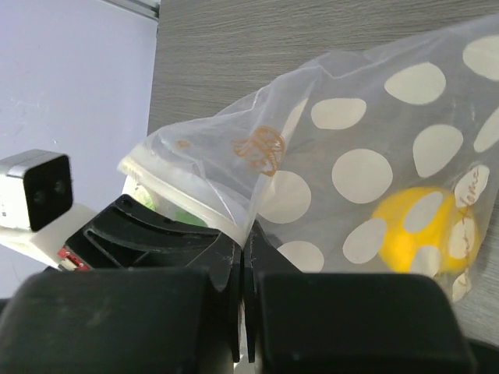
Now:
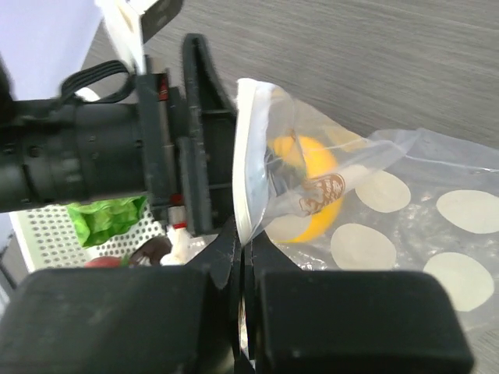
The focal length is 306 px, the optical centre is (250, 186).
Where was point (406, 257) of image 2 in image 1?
[465, 231]
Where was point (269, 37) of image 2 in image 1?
[278, 55]
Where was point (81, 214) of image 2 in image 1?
hidden
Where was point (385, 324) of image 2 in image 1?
on the gripper
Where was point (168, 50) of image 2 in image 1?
[203, 96]
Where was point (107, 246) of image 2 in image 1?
hidden
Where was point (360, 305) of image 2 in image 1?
on the gripper
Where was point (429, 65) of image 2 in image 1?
[436, 23]
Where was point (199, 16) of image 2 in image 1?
[219, 59]
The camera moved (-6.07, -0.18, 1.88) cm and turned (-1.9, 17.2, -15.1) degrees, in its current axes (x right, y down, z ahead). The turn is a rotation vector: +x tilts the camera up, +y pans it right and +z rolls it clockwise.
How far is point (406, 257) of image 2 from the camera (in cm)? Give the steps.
In image 1: (465, 231)
Lens distortion: small
Corrected for the turn = (465, 231) rotated by (1.9, -17.2, 15.1) degrees = (334, 251)
Parallax in x = 334 - 406 = -72 px
Pixels from centre = 334 - 250 = 84 px
Depth = (focal length * move right - pixels from centre * move ahead) / parallax = (306 * (-6.07) - 84 * 1.88) / (-72) = (-1857.42 - 157.92) / (-72) = -2015.34 / (-72) = 28.0 cm
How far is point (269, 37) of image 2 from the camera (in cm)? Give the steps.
In image 1: (278, 55)
Lens distortion: small
Corrected for the turn = (278, 55) rotated by (1.9, -17.2, 15.1) degrees = (222, 43)
Parallax in x = 222 - 269 = -47 px
Pixels from centre = 222 - 250 = -28 px
Depth = (focal length * move right - pixels from centre * move ahead) / parallax = (306 * (-6.07) - (-28) * 1.88) / (-47) = (-1857.42 - (-52.64)) / (-47) = -1804.78 / (-47) = 38.4 cm
